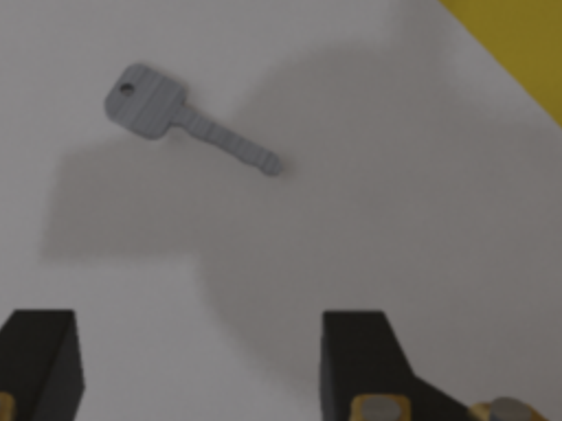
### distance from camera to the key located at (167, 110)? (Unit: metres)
about 0.198 meters

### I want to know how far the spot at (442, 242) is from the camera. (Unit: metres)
about 0.202 meters

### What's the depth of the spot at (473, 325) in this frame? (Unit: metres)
about 0.195 meters

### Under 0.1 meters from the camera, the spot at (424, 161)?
no

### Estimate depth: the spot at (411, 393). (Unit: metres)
about 0.095 meters

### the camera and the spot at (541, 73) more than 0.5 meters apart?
no

